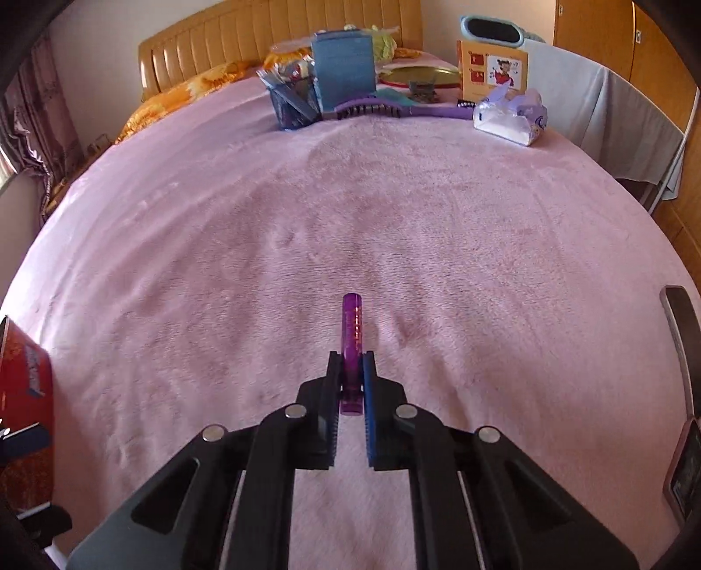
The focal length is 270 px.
sensor-to-pink bed at x=306, y=241 distance (cm): 22.3
range to the surface at x=262, y=87 (cm): 65.9
viewer distance to the surface at x=515, y=164 (cm): 26.8
estimated depth of the surface at x=248, y=112 (cm): 48.5
